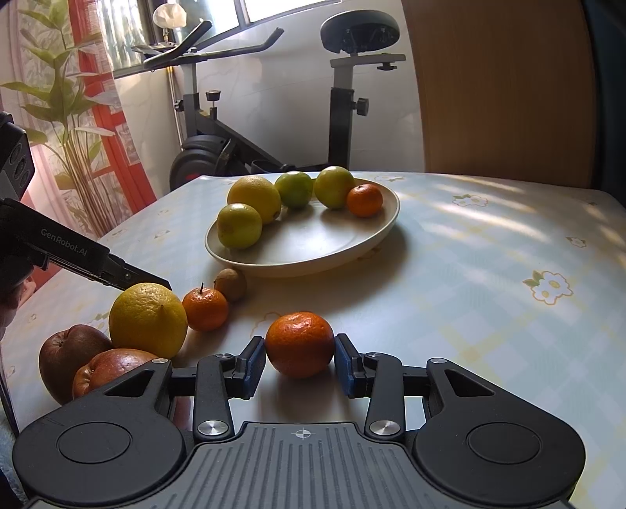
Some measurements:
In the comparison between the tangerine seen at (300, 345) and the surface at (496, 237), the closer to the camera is the tangerine seen at (300, 345).
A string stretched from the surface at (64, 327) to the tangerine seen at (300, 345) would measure 11.9 inches.
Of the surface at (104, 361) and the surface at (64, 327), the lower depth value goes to the surface at (104, 361).
